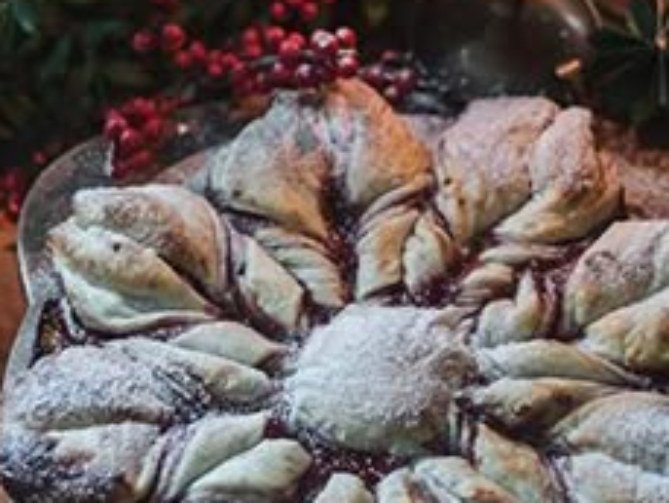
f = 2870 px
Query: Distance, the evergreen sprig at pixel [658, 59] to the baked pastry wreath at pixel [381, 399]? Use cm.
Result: 25.0 cm
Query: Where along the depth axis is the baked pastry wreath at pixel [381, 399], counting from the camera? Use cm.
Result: 106.5 cm
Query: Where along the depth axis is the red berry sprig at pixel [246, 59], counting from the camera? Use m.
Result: 1.209 m
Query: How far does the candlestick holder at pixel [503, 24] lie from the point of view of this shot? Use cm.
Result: 123.3 cm
